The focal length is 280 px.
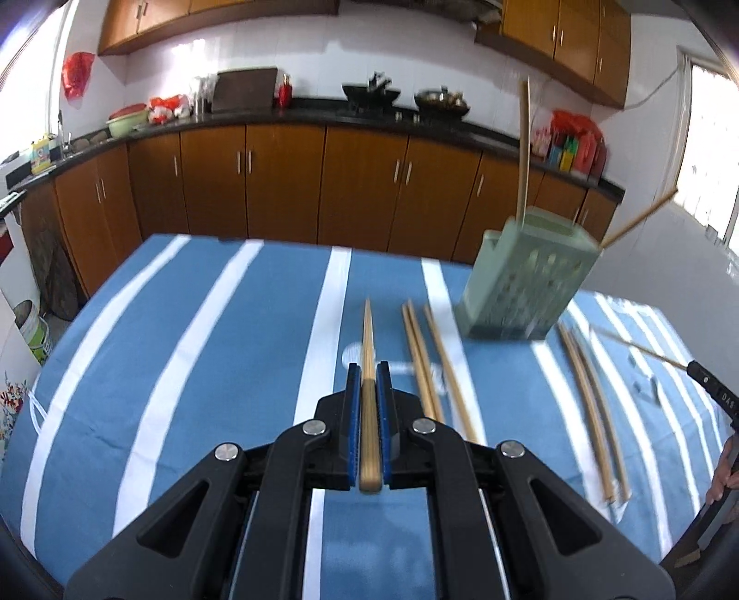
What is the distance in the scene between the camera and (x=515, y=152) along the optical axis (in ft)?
4.21

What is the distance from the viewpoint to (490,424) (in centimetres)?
22.3

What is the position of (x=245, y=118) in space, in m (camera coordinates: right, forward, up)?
(-0.577, 1.039, 0.845)

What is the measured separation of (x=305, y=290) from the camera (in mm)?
333

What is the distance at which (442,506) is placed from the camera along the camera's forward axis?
0.05m

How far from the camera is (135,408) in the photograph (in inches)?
6.70

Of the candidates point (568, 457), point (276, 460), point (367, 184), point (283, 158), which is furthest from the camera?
point (367, 184)

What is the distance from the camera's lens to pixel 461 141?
1.17 meters

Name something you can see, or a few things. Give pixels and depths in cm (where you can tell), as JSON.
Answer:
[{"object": "green perforated utensil holder", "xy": [527, 286], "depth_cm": 26.2}, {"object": "bamboo chopstick", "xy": [368, 337]}, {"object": "blue striped tablecloth", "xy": [208, 369], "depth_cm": 22.4}]

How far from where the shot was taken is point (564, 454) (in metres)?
0.20

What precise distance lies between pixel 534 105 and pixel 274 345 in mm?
2273

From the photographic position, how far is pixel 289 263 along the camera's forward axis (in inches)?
14.50

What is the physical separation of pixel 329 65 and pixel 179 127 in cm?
96.8

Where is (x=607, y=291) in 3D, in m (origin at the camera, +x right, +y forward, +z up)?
(1.690, 1.492, 0.058)

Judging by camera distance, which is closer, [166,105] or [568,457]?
[568,457]

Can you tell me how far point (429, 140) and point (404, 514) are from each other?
4.529ft

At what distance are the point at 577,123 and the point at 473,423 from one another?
2245 mm

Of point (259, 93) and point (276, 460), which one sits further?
point (259, 93)
